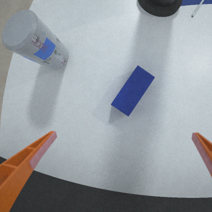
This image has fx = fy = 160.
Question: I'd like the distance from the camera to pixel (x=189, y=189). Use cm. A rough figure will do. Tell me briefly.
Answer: Relative to the camera, pixel (x=189, y=189) sits at a depth of 28 centimetres.

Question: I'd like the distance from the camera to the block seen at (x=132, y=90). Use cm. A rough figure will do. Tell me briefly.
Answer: Relative to the camera, the block seen at (x=132, y=90) sits at a depth of 24 centimetres.

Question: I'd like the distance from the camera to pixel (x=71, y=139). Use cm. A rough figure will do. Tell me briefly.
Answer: Relative to the camera, pixel (x=71, y=139) sits at a depth of 29 centimetres.

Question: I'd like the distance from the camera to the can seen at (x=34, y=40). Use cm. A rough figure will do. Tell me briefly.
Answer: Relative to the camera, the can seen at (x=34, y=40) sits at a depth of 17 centimetres.

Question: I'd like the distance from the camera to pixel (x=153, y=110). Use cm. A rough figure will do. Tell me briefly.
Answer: Relative to the camera, pixel (x=153, y=110) sits at a depth of 28 centimetres.

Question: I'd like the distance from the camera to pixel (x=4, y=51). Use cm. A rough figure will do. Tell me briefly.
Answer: Relative to the camera, pixel (x=4, y=51) sits at a depth of 50 centimetres.

